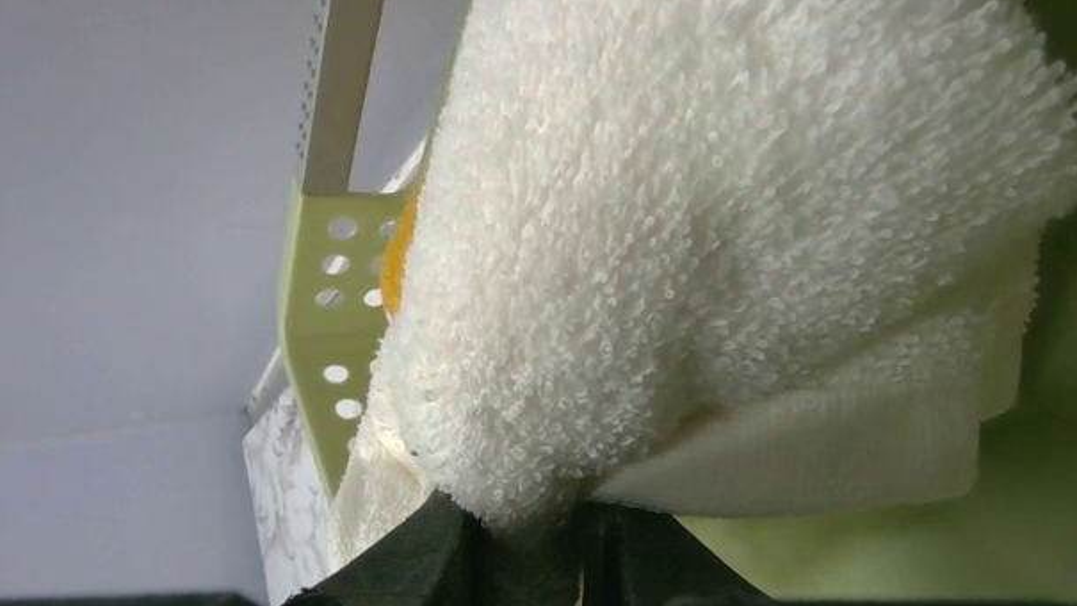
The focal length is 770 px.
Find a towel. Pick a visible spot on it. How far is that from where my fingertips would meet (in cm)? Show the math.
Where the fingertips would meet: pixel (552, 455), depth ≈ 14.9 cm
Towel: pixel (762, 157), depth ≈ 8.3 cm
Forward = object depth − fingertip depth = 8.3 − 14.9 = -6.6 cm
Right of the fingertips ≈ 2.6 cm
Down from the fingertips ≈ -4.0 cm
Straight-line distance = √(forward² + right² + down²) = √((-6.6)² + 2.6² + (-4.0)²) = 8.1 cm
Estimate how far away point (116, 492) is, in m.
0.784
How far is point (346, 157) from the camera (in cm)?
20.7
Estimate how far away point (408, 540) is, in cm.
9.4
